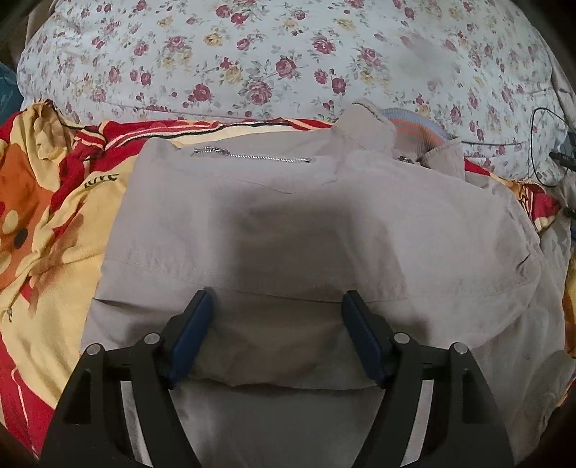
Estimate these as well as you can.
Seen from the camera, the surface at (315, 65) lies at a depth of 21 cm.
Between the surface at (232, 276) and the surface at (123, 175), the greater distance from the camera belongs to the surface at (123, 175).
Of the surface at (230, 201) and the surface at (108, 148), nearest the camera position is the surface at (230, 201).
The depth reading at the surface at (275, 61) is 21 cm.
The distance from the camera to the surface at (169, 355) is 6 cm.
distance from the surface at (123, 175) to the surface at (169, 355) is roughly 20 cm
